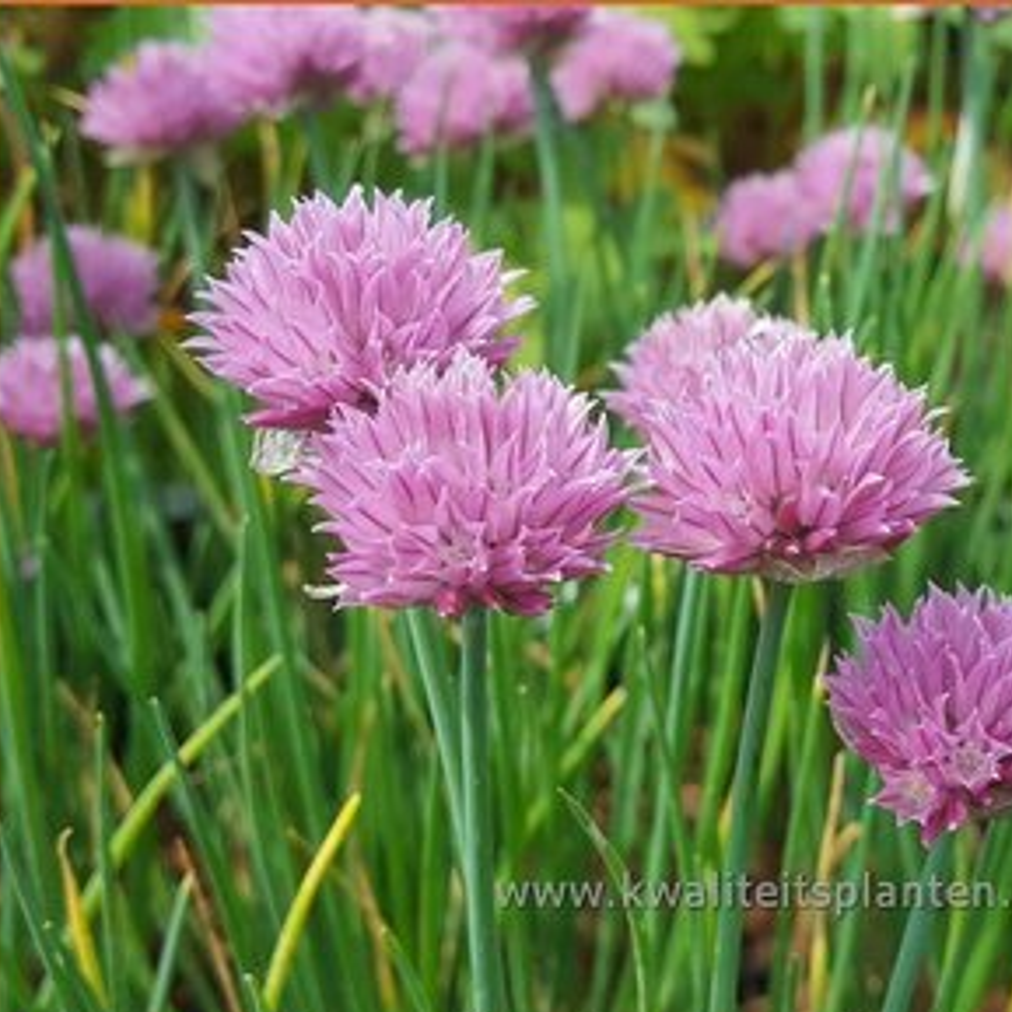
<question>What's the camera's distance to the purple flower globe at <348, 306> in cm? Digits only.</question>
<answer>34.8</answer>
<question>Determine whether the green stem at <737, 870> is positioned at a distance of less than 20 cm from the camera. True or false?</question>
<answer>false</answer>
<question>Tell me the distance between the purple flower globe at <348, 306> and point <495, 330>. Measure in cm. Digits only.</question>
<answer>1.6</answer>
